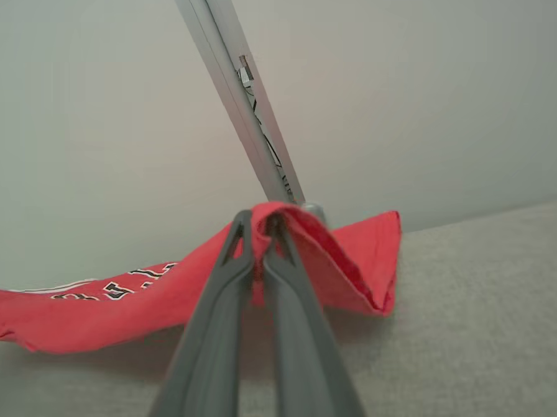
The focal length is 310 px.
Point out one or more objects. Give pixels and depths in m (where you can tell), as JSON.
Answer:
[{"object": "garment", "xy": [114, 304]}, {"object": "frame post", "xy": [232, 88], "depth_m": 0.426}]

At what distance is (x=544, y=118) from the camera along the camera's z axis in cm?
39.7

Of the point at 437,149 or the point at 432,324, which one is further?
the point at 437,149

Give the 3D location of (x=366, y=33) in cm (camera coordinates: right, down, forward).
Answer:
(10.6, -21.2, 36.4)

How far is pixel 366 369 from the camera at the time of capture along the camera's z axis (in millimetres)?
174

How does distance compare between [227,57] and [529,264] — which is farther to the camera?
[227,57]

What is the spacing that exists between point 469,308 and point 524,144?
35.3cm

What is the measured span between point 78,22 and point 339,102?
14.75 inches

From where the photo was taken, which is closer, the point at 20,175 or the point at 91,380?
the point at 91,380

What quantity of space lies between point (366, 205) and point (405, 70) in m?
0.210

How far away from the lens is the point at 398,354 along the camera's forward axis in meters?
0.177

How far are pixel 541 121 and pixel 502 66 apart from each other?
9.9cm

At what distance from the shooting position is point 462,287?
203 mm

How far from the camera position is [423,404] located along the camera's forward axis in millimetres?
151

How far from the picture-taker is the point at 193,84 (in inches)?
16.66

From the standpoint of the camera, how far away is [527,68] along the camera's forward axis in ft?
1.202

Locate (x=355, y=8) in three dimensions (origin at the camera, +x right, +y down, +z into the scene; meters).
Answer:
(0.090, -0.235, 0.350)

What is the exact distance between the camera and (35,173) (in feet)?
1.791
